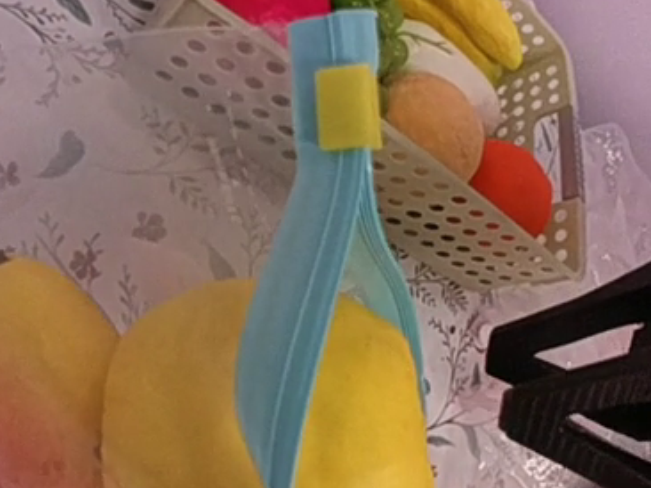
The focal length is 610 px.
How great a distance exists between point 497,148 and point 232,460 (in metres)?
0.299

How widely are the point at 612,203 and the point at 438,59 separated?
0.991ft

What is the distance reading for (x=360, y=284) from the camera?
12.3cm

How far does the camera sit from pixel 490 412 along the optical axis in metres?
0.397

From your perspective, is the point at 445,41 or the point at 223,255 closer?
the point at 223,255

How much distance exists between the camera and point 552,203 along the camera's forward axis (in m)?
0.362

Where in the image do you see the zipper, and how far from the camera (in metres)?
(306, 301), 0.087 metres

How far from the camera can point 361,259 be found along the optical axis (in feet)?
0.394

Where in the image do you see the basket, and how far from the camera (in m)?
[255,89], 0.252 m

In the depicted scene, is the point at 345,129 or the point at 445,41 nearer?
the point at 345,129

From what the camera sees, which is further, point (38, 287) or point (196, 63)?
point (196, 63)

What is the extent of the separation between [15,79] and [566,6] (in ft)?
2.176

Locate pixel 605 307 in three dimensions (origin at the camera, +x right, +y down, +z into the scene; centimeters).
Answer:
(9.0, 2.0, 18.1)

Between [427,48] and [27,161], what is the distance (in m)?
0.233

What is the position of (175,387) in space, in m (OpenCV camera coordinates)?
(-0.029, 0.028, 0.113)

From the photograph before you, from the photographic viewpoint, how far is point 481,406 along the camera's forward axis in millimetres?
390

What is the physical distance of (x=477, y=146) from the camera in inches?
12.77

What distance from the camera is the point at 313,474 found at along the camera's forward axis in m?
0.101

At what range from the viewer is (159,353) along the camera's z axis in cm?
11.7
